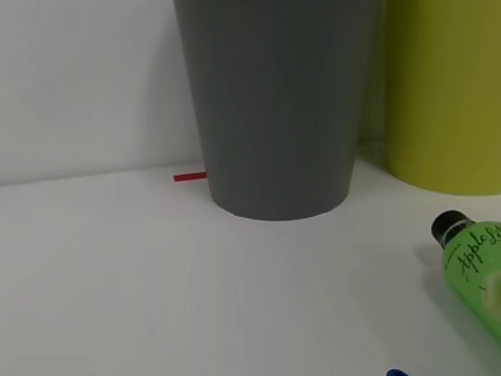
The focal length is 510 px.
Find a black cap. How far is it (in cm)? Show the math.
Location: (444, 226)
Opposite edges: (434, 237), (462, 213)
Size in the image = sqrt((462 - 434)**2 + (237 - 213)**2) = 37 px
Physical size ~ 2.9 cm
Depth = focal length * physical size / size in the image = 510 * 2.9 / 37 = 40.0 cm
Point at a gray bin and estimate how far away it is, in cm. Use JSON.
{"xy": [279, 75], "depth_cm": 42.6}
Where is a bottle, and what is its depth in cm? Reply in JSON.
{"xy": [480, 264], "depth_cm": 34.5}
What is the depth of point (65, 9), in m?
0.56
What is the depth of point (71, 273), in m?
0.47
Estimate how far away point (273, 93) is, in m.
0.44
